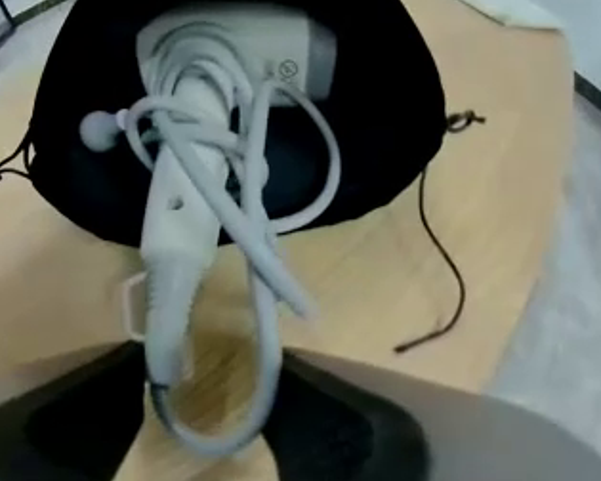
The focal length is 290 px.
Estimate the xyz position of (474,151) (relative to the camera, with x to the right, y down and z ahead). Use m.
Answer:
(0.114, -0.053, 0.181)

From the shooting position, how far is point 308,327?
122 millimetres

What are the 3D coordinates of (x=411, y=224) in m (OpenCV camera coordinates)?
(0.055, -0.007, 0.149)

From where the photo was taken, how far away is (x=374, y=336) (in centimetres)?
12.1

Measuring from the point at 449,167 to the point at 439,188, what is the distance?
2.0 centimetres

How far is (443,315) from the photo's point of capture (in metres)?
0.129

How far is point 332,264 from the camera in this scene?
0.135 metres

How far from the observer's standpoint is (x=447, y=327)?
12.7cm

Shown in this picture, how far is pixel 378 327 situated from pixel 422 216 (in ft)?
0.208

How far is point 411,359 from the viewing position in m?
0.119

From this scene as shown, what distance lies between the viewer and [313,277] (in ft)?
0.432

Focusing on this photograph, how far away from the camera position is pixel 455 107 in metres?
0.202

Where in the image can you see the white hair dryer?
(203,65)
